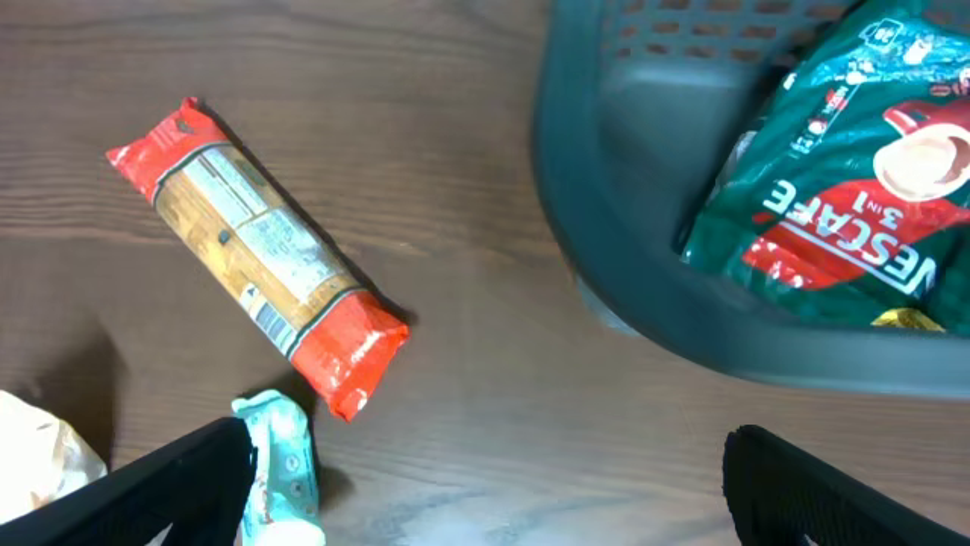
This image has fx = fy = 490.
[INFO] the red-ended packet at (325, 320) real width: 7.9 cm.
[INFO] straight-line distance the red-ended packet at (325, 320) to the basket at (664, 67): 34.6 cm.
[INFO] the teal pack at (829, 226) range from camera: 32.4 cm.
[INFO] the red-ended packet at (325, 320) z-depth: 36.7 cm.
